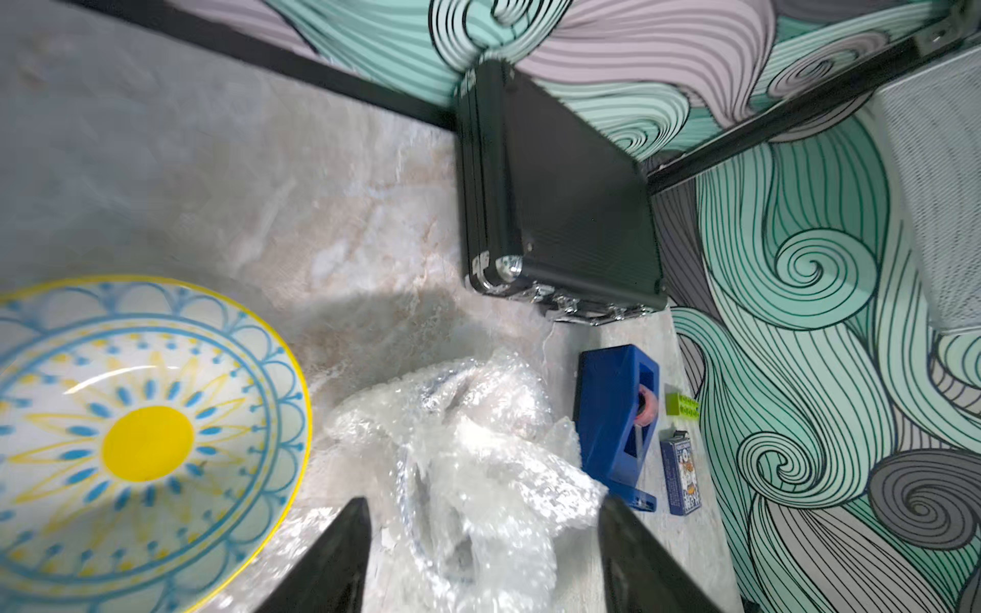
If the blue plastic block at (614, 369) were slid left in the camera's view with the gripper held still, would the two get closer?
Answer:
Yes.
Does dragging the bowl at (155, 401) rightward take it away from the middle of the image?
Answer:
No.
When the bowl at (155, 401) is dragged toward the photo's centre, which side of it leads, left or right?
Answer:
Right.
